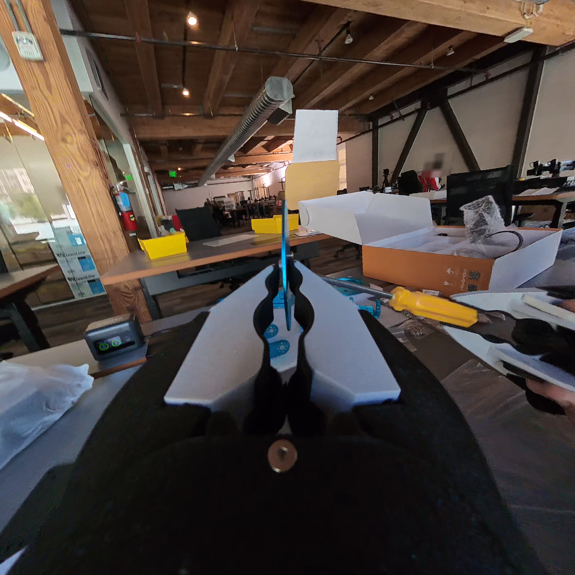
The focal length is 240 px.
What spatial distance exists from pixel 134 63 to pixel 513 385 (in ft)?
20.292

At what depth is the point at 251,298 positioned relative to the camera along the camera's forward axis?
102mm

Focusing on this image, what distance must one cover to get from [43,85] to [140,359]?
2452 millimetres

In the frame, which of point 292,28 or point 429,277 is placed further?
point 292,28

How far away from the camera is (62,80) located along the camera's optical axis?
170.4 cm

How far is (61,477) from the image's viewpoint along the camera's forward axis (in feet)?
0.762

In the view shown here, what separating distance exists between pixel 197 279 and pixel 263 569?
1249 mm

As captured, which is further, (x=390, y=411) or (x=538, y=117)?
(x=538, y=117)

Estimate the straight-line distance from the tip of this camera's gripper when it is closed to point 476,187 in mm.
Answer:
2447

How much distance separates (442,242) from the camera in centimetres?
63.9

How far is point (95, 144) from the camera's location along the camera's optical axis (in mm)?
1980

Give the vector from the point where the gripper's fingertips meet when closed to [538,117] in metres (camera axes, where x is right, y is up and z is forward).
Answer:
(4.726, 3.194, 4.393)

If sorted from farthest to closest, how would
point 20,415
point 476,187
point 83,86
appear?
point 83,86, point 476,187, point 20,415

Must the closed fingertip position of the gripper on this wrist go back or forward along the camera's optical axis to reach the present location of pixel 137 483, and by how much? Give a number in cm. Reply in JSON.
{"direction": "back", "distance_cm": 10.7}

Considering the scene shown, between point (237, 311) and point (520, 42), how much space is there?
296.63 inches

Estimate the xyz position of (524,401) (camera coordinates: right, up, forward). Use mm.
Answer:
(244, -117, 249)

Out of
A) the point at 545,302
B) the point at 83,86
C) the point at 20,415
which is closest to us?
the point at 545,302

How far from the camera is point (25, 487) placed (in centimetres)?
22.8

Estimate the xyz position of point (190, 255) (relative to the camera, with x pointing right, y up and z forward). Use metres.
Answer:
(-0.505, 0.167, 1.249)

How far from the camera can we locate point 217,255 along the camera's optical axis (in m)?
1.169

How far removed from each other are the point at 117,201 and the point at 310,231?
179.8 centimetres

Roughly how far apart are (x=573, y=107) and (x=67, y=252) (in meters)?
8.340

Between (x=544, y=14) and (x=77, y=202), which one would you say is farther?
(x=544, y=14)

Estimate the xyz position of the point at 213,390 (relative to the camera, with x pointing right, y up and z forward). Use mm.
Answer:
(-20, -28, 66)

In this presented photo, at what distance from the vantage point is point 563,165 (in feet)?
9.889

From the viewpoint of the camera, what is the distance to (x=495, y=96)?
4969 mm

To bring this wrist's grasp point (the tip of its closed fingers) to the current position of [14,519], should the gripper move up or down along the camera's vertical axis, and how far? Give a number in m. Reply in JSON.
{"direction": "down", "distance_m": 0.209}
